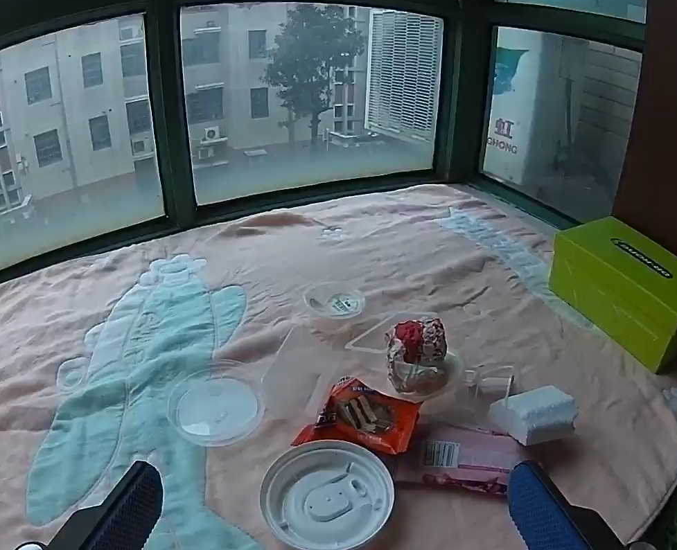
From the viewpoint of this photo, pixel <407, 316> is 48.8 centimetres away.
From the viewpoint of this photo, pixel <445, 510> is 27.0 centimetres away.
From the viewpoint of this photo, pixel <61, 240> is 64.0 centimetres away.
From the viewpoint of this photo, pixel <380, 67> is 81.0 centimetres away.
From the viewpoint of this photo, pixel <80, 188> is 62.6 centimetres away.
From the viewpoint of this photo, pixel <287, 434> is 33.7 centimetres away.
